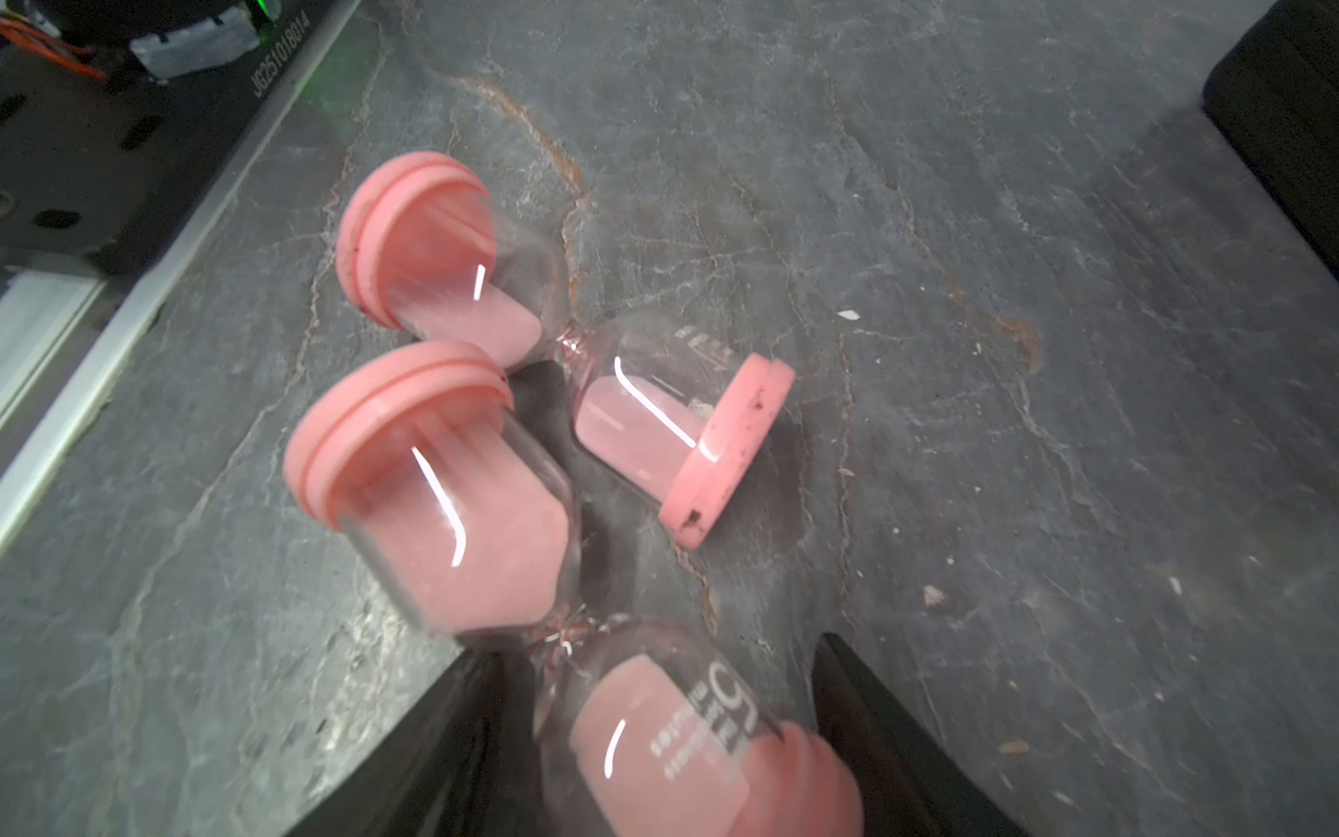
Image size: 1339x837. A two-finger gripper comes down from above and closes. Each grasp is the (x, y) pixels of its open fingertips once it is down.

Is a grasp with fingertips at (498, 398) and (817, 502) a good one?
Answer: No

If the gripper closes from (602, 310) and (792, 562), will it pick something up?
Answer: Yes

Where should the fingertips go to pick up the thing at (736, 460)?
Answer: [[564, 377], [755, 505]]

